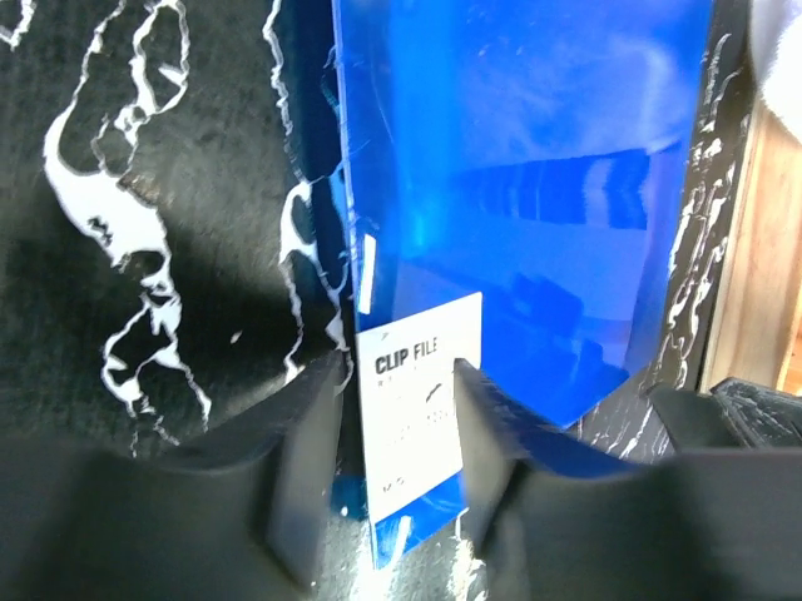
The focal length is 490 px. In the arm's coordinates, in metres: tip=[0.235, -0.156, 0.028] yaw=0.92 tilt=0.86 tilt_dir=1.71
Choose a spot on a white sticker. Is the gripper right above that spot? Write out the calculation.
White sticker: pixel (407, 356)
Spot straight below the gripper: (362, 350)
Offset right in the picture ~ 0.019 m
Offset up in the picture ~ -0.007 m
Picture right, in the arm's axes = (cos(yaw), sin(yaw)) = (cos(0.92), sin(0.92)) = (0.606, 0.796)
Picture up, in the arm's axes = (-sin(yaw), cos(yaw)) = (-0.796, 0.606)
Move = offset right * picture right + offset up * picture up = 0.019 * (0.606, 0.796) + (-0.007) * (-0.796, 0.606) = (0.017, 0.011) m
Goal = tip + move = (0.235, -0.156) + (0.017, 0.011) = (0.252, -0.145) m
Distance to move = sqrt(0.017**2 + 0.011**2) = 0.02025 m
Lined up (within 0.02 m)? 0.02025 >= 0.02, so no
